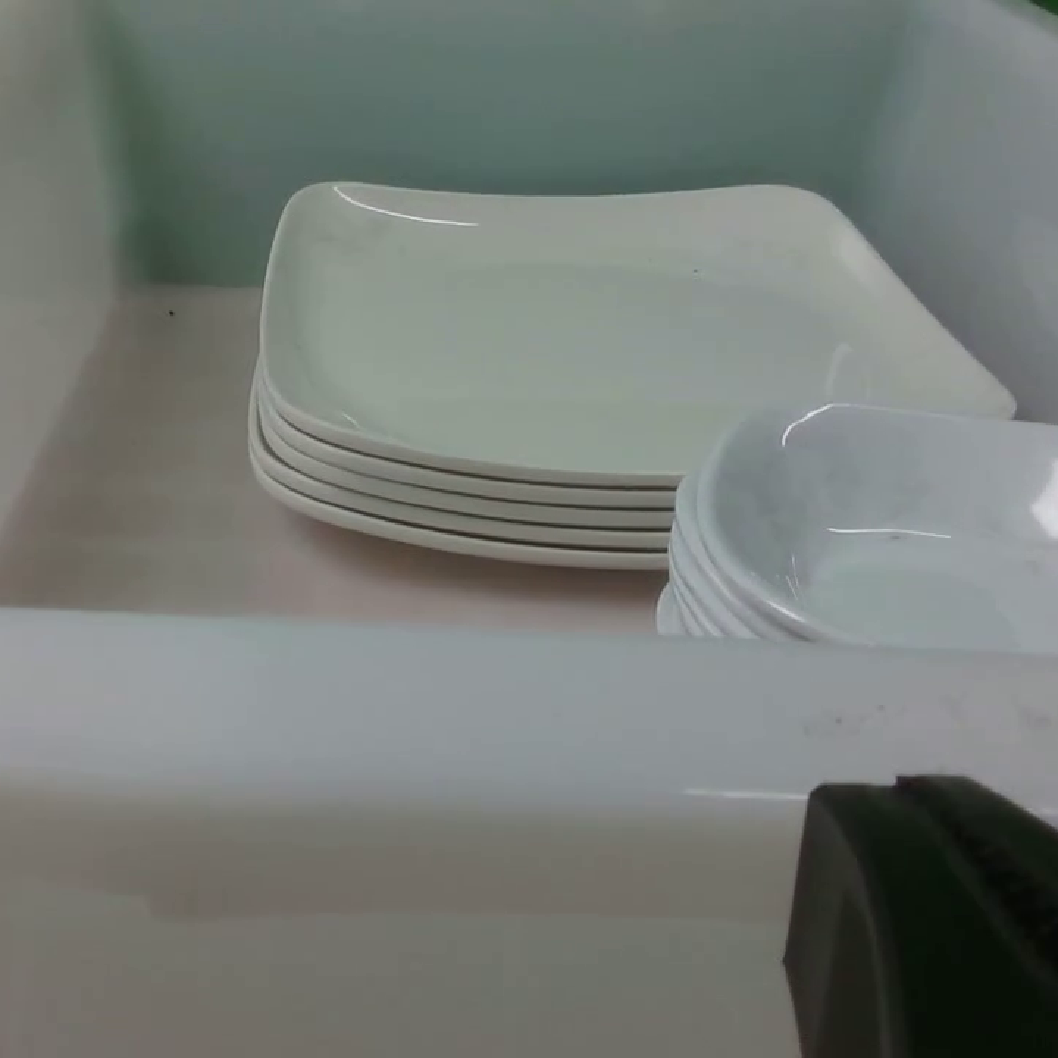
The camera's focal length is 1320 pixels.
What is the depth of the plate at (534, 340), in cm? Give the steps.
Real size: about 23.5 cm
Opposite edges: (260, 334), (954, 339)
Size in the image = sqrt((954 - 260)^2 + (339 - 334)^2) = 694 px
Distance = focal length * real size / size in the image = 1320 * 23.5 / 694 = 44.7 cm
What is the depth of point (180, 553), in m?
0.418
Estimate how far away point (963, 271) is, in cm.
49.1
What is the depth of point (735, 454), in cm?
32.7
